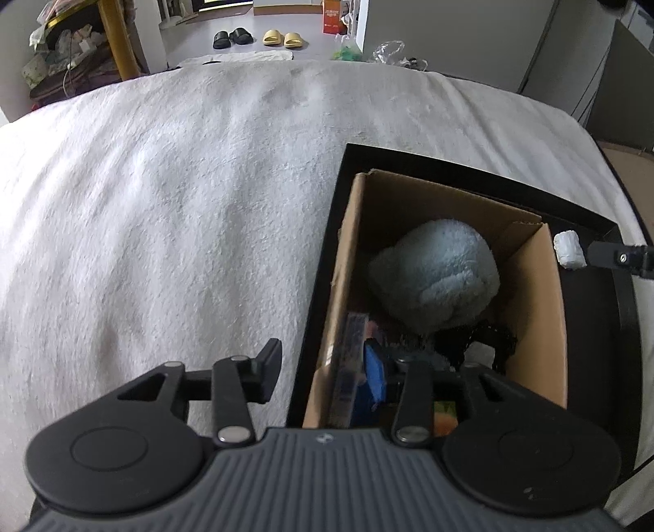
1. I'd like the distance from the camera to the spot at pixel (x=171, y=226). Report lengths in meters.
0.289
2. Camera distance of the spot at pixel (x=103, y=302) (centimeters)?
24.5
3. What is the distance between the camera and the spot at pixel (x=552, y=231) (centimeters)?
29.7
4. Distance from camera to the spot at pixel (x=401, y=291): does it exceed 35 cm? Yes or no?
no
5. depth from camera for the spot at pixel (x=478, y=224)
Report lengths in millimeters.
205
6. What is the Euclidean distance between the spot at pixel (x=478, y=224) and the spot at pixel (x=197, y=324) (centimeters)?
23.8
